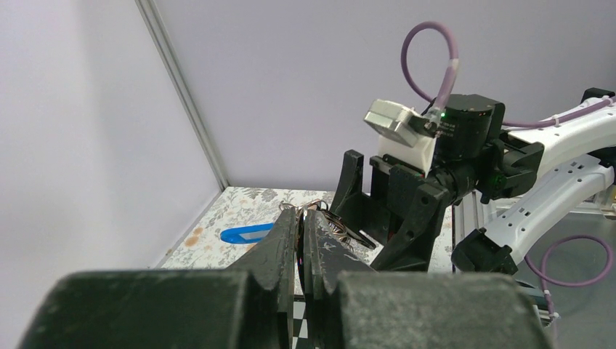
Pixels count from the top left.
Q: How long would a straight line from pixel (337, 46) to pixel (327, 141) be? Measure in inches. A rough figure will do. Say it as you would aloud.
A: ten inches
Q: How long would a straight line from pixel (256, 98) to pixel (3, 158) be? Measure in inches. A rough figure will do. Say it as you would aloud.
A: twenty-one inches
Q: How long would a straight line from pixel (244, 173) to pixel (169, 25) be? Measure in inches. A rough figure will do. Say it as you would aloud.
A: nineteen inches
